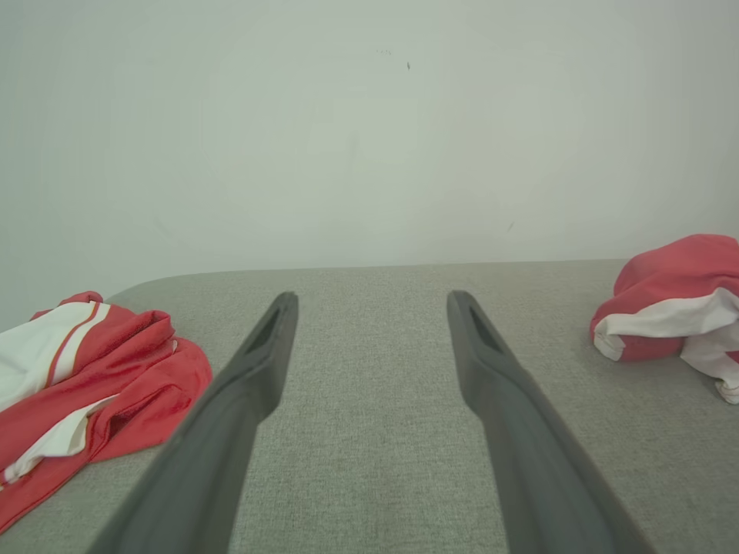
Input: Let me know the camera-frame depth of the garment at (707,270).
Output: Estimated at 24.2 cm.
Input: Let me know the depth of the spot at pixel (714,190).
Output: Estimated at 63.4 cm.
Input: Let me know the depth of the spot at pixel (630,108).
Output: Estimated at 56.8 cm.
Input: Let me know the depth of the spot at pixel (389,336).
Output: Estimated at 33.2 cm.
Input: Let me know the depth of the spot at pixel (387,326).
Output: Estimated at 34.5 cm.
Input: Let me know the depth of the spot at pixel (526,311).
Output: Estimated at 36.2 cm.
